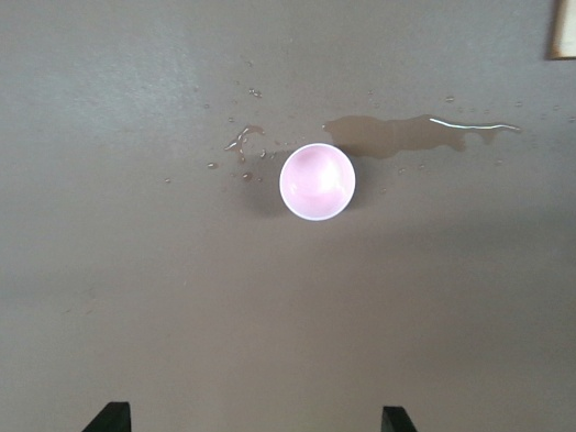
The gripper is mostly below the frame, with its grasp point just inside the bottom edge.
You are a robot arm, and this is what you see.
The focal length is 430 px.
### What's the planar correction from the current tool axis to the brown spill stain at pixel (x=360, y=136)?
0.10 meters to the right, then 0.19 meters up

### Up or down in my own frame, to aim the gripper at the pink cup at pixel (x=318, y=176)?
up

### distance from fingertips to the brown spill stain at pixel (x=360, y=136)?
0.41 meters

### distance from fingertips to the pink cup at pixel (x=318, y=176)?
0.37 meters

